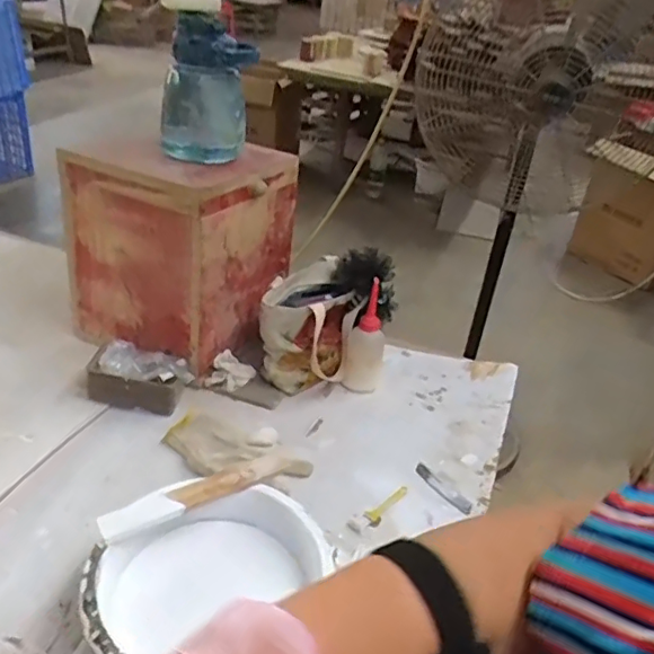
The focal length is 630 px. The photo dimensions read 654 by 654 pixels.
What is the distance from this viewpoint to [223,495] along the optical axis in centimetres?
65.6

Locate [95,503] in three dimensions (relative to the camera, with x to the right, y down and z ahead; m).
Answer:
(-0.271, 0.206, 0.736)

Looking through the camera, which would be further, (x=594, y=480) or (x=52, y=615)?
(x=594, y=480)

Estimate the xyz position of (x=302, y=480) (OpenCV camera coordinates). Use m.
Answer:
(-0.031, 0.196, 0.801)

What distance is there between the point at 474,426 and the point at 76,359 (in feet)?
1.972

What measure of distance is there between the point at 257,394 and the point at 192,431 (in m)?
0.141

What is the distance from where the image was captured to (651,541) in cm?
25.5

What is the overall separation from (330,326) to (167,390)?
27.0 cm

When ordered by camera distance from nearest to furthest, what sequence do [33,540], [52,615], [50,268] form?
[52,615]
[33,540]
[50,268]

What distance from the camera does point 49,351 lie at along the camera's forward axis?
95.2cm

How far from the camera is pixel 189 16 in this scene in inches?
33.57

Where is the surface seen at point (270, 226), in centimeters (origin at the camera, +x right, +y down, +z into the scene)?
(-8.7, -15.4, 96.3)

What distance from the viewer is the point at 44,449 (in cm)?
77.9

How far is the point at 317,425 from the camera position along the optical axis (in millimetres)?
902

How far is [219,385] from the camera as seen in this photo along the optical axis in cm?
94.0

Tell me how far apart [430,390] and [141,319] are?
0.458m

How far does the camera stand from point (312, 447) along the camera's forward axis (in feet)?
2.831

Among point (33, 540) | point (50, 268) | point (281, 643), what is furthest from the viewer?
point (50, 268)

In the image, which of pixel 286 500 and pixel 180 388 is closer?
pixel 286 500

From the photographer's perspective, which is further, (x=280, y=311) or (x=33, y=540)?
(x=280, y=311)

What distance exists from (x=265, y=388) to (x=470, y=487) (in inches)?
13.16

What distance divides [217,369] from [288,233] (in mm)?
255

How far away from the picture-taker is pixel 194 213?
80.5 cm
